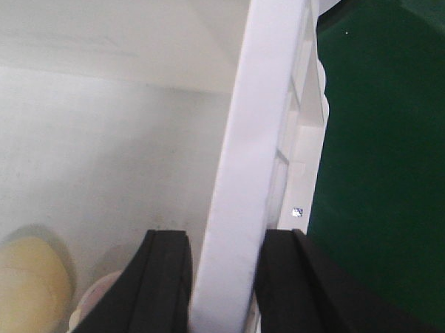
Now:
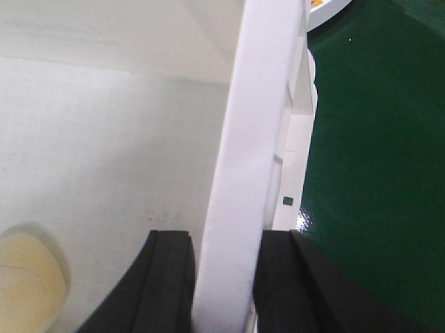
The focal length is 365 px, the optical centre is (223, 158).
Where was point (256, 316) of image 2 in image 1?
[259, 316]
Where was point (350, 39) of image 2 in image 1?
[346, 32]
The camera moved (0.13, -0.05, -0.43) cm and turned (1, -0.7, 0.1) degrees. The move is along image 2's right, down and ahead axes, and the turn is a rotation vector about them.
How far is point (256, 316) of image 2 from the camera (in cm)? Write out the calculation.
In image 1: (259, 316)
Lens distortion: small
Corrected for the turn = (259, 316) rotated by (-1, 0.7, -0.1) degrees = (264, 324)
Parallax in x = 264 - 256 = 8 px, too small to triangulate
Estimated depth ≈ 8.9 cm
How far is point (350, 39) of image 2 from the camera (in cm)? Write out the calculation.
In image 1: (346, 32)
Lens distortion: small
Corrected for the turn = (346, 32) rotated by (-1, 0.7, -0.1) degrees = (350, 38)
Parallax in y = 38 - 39 = -1 px, too small to triangulate
Estimated depth ≈ 49.5 cm
